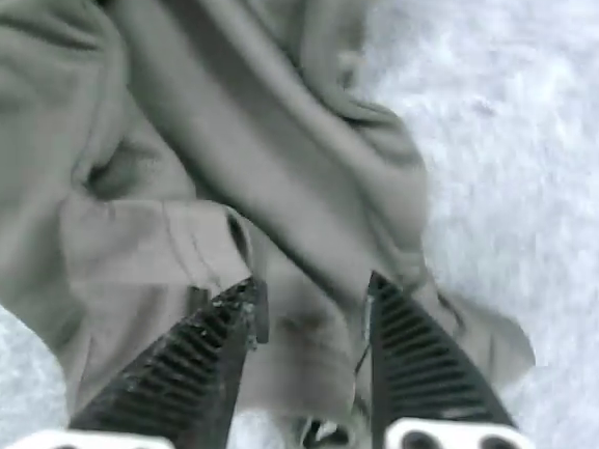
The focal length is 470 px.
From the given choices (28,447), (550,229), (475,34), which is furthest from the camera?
(550,229)

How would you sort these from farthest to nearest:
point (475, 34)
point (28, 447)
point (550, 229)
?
1. point (550, 229)
2. point (475, 34)
3. point (28, 447)

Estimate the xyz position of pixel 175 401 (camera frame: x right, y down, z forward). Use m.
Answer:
(-0.023, 0.033, 0.088)

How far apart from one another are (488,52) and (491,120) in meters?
0.02

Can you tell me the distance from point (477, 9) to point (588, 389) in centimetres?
17.8

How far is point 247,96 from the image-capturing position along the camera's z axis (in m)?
0.16

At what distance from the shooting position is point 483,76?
0.529ft

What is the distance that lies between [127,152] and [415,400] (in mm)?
122

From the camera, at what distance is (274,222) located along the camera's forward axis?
170 mm

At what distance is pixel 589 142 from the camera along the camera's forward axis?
0.17 meters

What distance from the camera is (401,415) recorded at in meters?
0.08

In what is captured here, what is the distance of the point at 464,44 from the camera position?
15.7cm

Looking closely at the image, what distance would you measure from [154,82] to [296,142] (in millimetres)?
52

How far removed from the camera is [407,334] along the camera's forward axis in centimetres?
10.5

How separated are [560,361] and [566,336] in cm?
1.4

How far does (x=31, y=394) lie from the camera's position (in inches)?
8.39

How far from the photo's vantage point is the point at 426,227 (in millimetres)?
180

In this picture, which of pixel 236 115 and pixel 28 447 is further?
pixel 236 115

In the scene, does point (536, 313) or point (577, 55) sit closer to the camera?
point (577, 55)

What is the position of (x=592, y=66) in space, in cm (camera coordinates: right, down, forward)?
(9.9, -5.3, 16.1)

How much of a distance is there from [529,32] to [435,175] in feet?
0.18

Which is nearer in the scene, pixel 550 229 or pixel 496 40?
pixel 496 40

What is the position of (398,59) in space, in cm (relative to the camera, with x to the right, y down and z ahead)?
(3.3, -5.5, 15.8)
